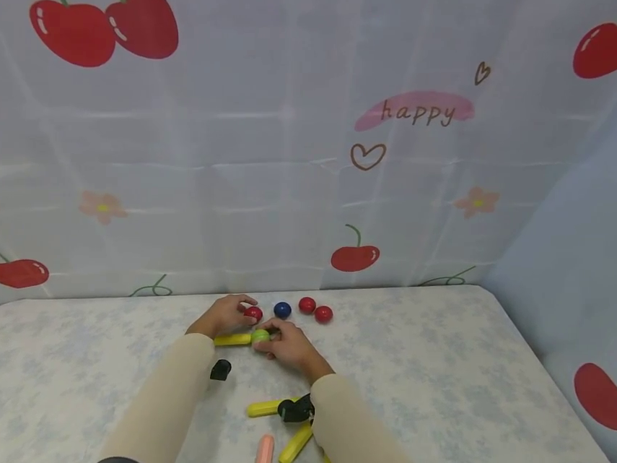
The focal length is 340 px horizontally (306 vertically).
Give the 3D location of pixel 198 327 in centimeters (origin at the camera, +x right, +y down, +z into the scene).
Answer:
(-16.3, 15.8, 50.1)

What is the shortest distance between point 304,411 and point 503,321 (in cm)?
44.8

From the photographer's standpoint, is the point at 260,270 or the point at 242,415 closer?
the point at 242,415

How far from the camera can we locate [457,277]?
734 millimetres

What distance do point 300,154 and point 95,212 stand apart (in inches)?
13.13

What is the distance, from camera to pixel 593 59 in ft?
1.452

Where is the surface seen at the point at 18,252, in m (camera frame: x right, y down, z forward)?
(-0.502, 0.042, 0.583)

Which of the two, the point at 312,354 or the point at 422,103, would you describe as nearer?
the point at 422,103

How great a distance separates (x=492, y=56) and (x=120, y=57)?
437 millimetres

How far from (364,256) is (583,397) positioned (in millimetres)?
409

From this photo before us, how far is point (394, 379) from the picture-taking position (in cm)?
56.8

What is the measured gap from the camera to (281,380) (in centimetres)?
55.5

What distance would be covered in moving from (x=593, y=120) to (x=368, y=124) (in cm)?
30.9

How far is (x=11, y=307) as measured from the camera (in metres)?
0.635

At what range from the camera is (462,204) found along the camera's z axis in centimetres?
59.8

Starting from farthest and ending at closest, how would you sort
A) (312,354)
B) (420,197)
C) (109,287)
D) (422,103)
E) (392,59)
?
(109,287)
(420,197)
(312,354)
(422,103)
(392,59)

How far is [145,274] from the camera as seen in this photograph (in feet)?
2.106

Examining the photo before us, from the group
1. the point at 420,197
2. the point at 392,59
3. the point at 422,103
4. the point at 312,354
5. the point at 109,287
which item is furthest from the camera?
the point at 109,287

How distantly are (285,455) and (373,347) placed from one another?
24.0cm

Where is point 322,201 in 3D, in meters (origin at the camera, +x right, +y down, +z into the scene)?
(0.024, -0.054, 0.567)

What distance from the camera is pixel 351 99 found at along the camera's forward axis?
0.444m

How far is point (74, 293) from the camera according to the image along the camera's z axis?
656mm

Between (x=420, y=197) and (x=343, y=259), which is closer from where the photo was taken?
(x=420, y=197)
